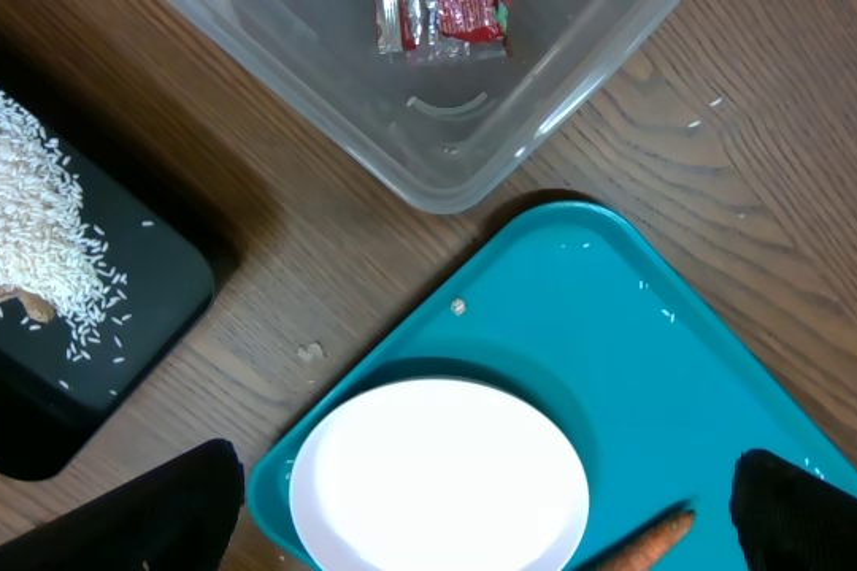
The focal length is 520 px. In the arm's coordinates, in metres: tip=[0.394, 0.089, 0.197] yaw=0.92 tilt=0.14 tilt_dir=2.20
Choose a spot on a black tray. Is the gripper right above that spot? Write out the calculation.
Black tray: at (40, 417)
Going straight down, the gripper lands at: (472, 233)
Error right in the picture: about -0.263 m
Error up in the picture: about -0.112 m
Picture right, in the arm's axes = (cos(yaw), sin(yaw)) = (cos(0.92), sin(0.92)) = (0.606, 0.796)
Picture up, in the arm's axes = (-sin(yaw), cos(yaw)) = (-0.796, 0.606)
Move = error right * picture right + error up * picture up = -0.263 * (0.606, 0.796) + (-0.112) * (-0.796, 0.606) = (-0.070, -0.277) m
New position = tip + move = (0.394, 0.089) + (-0.070, -0.277) = (0.324, -0.188) m
Length of the move = sqrt((-0.070)^2 + (-0.277)^2) = 0.286 m
Lined up (within 0.02 m)? 0.286 >= 0.02, so no
